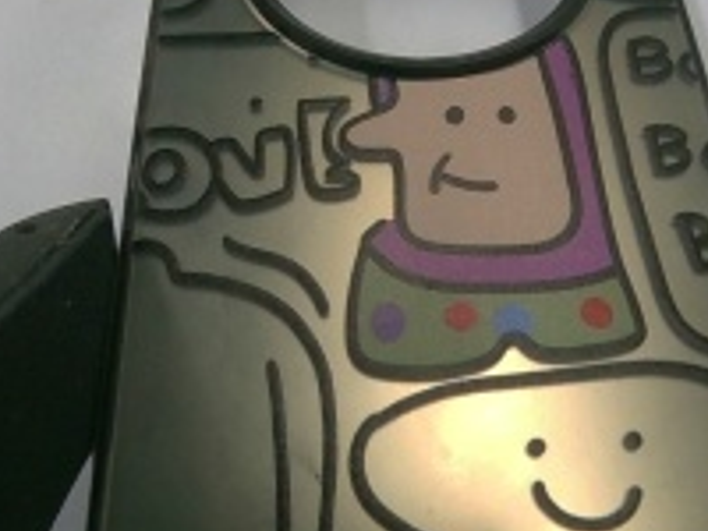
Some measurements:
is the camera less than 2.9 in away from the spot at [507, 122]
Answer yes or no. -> No
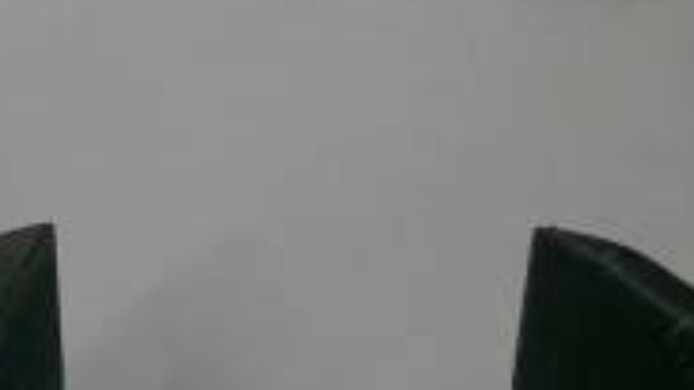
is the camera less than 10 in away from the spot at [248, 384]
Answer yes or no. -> Yes
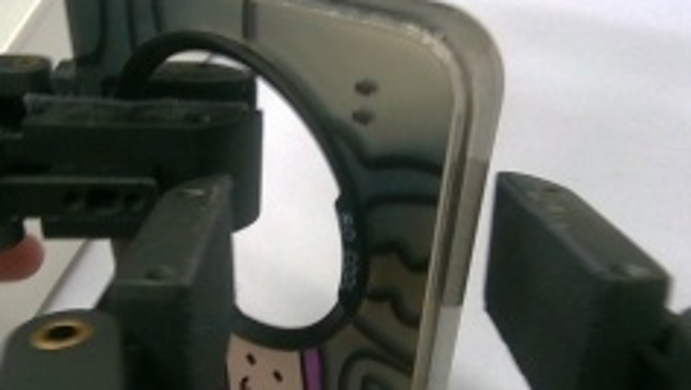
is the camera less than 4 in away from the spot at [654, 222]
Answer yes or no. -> No
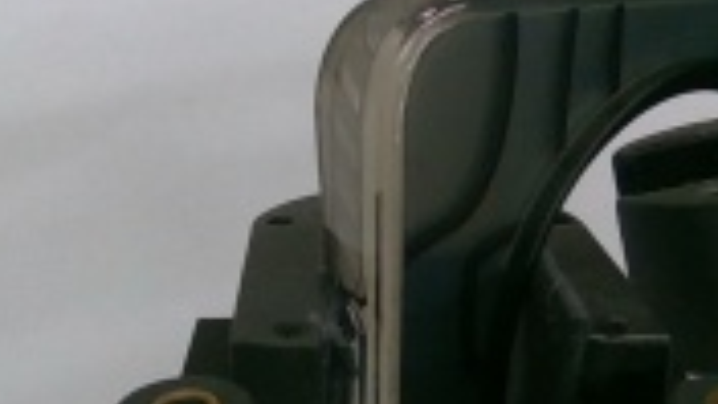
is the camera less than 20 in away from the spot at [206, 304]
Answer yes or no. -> Yes
